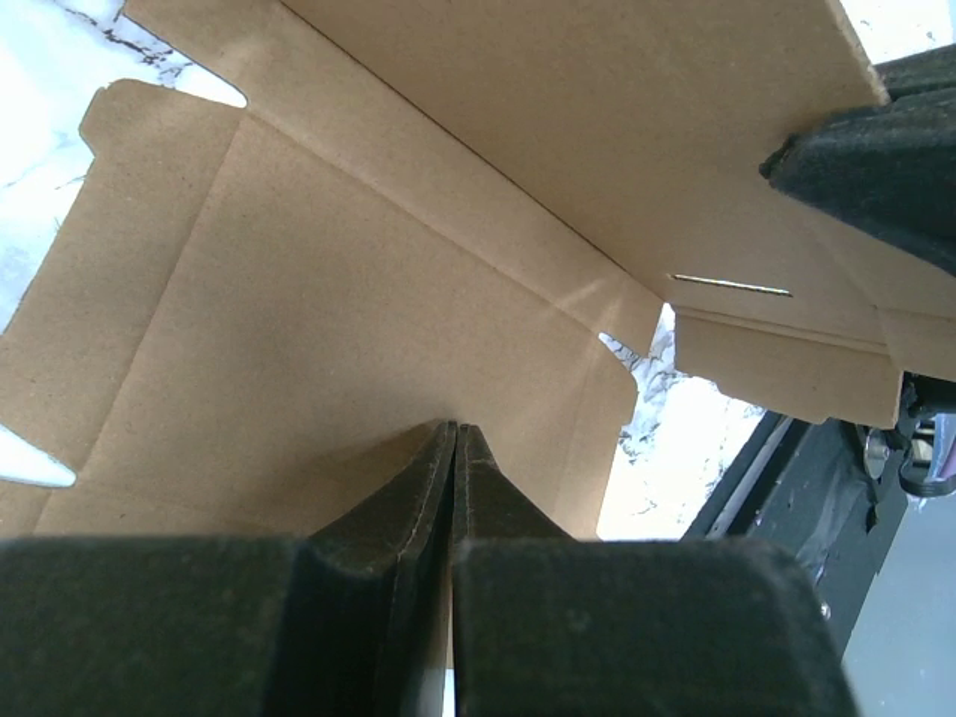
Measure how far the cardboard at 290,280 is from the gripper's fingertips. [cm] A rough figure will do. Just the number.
6

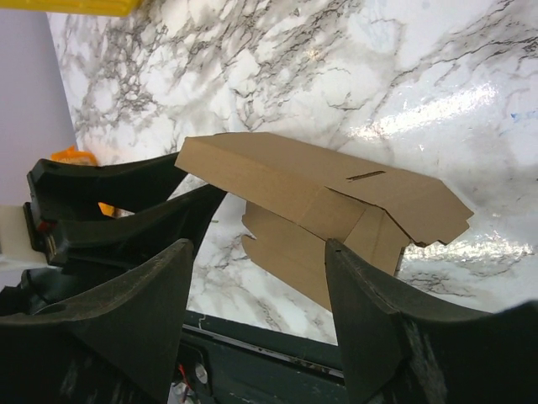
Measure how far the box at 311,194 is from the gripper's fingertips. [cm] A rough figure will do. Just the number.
4

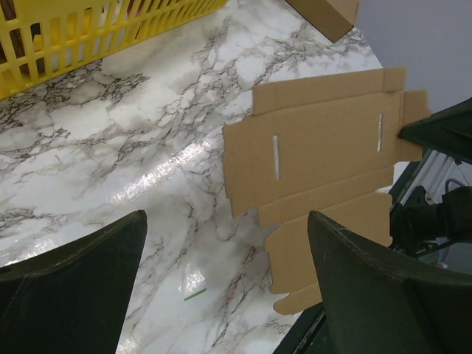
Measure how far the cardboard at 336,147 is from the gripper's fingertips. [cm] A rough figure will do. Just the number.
17

